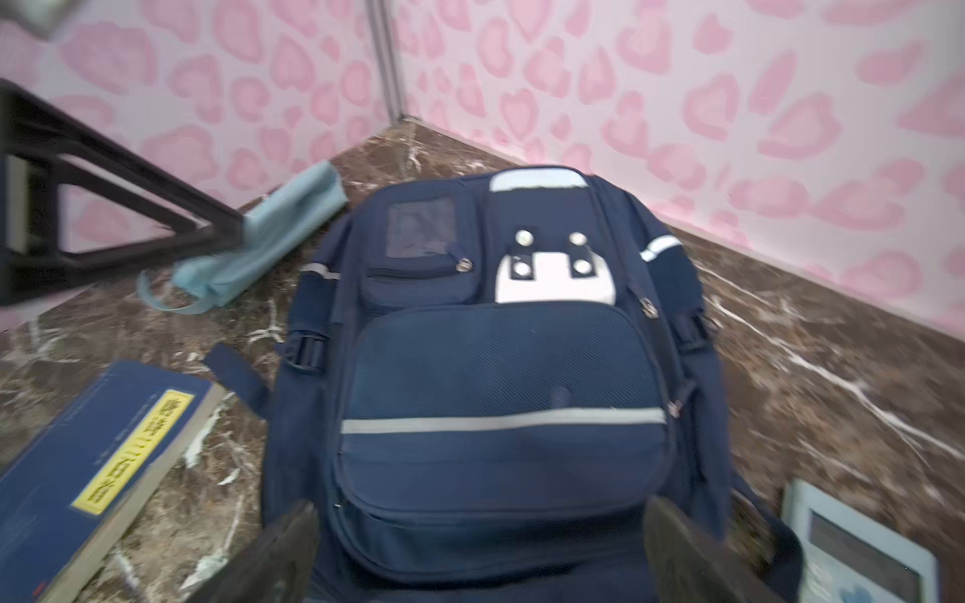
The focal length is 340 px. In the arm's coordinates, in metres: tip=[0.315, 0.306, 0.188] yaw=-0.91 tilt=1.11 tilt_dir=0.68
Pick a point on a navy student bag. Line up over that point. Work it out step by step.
Navy student bag: at (497, 396)
Going straight down, the gripper lands at: (487, 536)
Error right in the image ≈ 0.010 m
Error up in the image ≈ 0.081 m
Image right, in the arm's axes = (cos(yaw), sin(yaw)) = (cos(-0.91), sin(-0.91)) = (0.614, -0.790)
Image up, in the arm's axes = (-sin(yaw), cos(yaw)) = (0.790, 0.614)
Move = error right × image right + error up × image up = 0.010 × (0.614, -0.790) + 0.081 × (0.790, 0.614) = (0.070, 0.042) m
Goal = tip + move = (0.315, 0.306) + (0.070, 0.042) = (0.385, 0.348) m
Distance to move = √(0.070² + 0.042²) = 0.082 m
Lined up already (within 0.02 m)? 0.082 ≥ 0.02, so no
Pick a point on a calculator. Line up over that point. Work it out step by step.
Calculator: at (866, 564)
Going straight down, the gripper lands at: (487, 536)
Error right in the image ≈ 0.246 m
Error up in the image ≈ -0.015 m
Image right, in the arm's axes = (cos(yaw), sin(yaw)) = (cos(-0.91), sin(-0.91)) = (0.614, -0.790)
Image up, in the arm's axes = (-sin(yaw), cos(yaw)) = (0.790, 0.614)
Move = error right × image right + error up × image up = 0.246 × (0.614, -0.790) + (-0.015) × (0.790, 0.614) = (0.139, -0.204) m
Goal = tip + move = (0.315, 0.306) + (0.139, -0.204) = (0.454, 0.102) m
Distance to move = √(0.139² + (-0.204)²) = 0.247 m
Lined up already (within 0.02 m)? 0.247 ≥ 0.02, so no
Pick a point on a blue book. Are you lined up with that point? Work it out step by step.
Blue book: at (78, 484)
Going straight down, the gripper lands at: (487, 536)
Error right in the image ≈ -0.322 m
Error up in the image ≈ 0.039 m
Image right, in the arm's axes = (cos(yaw), sin(yaw)) = (cos(-0.91), sin(-0.91)) = (0.614, -0.790)
Image up, in the arm's axes = (-sin(yaw), cos(yaw)) = (0.790, 0.614)
Move = error right × image right + error up × image up = -0.322 × (0.614, -0.790) + 0.039 × (0.790, 0.614) = (-0.167, 0.278) m
Goal = tip + move = (0.315, 0.306) + (-0.167, 0.278) = (0.148, 0.584) m
Distance to move = √((-0.167)² + 0.278²) = 0.324 m
Lined up (within 0.02 m)? 0.324 ≥ 0.02, so no
